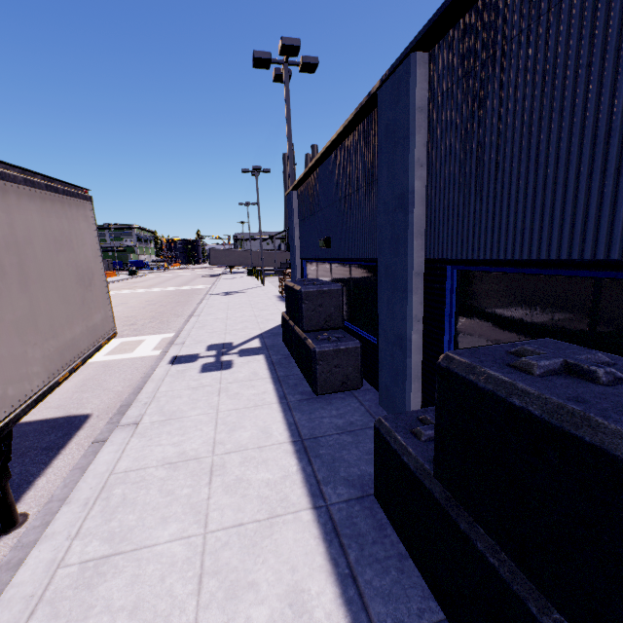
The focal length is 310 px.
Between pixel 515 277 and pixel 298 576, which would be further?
pixel 515 277

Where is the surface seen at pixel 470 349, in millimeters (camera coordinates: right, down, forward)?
(1073, 259, 2100)

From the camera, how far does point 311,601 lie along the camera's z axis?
2.43 m

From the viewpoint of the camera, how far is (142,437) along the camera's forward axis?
188 inches

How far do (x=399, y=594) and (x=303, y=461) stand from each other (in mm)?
1818

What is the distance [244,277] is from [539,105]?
38.7m

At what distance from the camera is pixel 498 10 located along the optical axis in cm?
276

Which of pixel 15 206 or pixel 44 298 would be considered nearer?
pixel 15 206

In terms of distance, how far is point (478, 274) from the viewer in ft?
11.2

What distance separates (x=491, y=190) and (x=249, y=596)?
4.13m

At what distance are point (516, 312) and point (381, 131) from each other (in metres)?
3.22

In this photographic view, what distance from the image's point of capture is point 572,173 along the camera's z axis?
2.29 meters

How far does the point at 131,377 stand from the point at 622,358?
9.06m

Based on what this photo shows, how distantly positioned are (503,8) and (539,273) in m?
2.33

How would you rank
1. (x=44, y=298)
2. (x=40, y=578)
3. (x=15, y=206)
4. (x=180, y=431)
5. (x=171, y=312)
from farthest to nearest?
(x=171, y=312), (x=180, y=431), (x=44, y=298), (x=15, y=206), (x=40, y=578)

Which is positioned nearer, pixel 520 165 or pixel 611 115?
pixel 611 115

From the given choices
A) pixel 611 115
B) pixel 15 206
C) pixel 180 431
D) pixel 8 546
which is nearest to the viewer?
pixel 611 115

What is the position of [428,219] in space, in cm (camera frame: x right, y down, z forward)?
(150, -118, 399)

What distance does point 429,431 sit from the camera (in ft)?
9.28

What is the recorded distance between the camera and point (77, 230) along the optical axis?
5.22m

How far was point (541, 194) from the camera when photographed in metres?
2.53

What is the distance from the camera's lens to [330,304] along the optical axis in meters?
6.68

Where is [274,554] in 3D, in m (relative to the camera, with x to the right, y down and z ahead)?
(-0.33, 2.20, 2.82)
